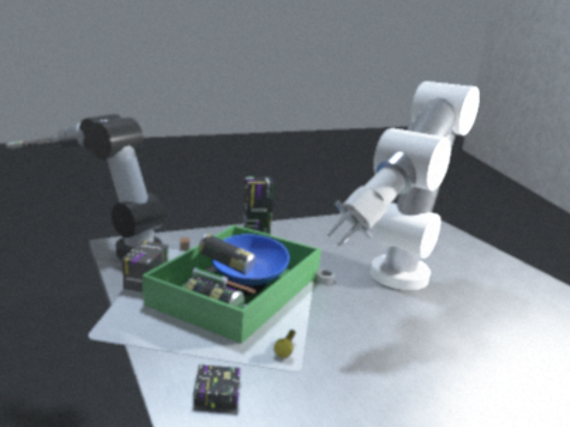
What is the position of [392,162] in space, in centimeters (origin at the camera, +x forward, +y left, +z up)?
(113.6, -21.6, 10.1)

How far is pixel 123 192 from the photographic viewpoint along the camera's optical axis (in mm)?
1356

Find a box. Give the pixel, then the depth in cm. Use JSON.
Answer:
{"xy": [216, 386], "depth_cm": 91.3}

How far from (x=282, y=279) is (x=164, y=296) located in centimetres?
26.4

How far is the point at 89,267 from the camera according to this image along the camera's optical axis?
275.8 cm

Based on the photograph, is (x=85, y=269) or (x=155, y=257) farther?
(x=85, y=269)

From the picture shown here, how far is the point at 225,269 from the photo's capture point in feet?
4.350

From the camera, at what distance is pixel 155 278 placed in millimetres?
1201

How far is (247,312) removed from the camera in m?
1.079

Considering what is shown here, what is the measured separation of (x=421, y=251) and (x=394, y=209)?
0.123 metres

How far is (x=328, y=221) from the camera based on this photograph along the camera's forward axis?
178.3 cm

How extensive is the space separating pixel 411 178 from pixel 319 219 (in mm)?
686

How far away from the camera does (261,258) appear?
4.529 ft

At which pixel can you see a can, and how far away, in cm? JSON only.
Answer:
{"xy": [226, 254], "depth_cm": 124.4}

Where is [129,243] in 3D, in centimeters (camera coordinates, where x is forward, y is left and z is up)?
(139.2, 41.0, -7.9)

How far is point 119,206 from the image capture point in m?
1.352

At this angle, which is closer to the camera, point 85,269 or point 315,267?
point 315,267

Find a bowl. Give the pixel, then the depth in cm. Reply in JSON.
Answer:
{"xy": [265, 260], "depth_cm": 137.5}

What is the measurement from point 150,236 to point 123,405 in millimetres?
763
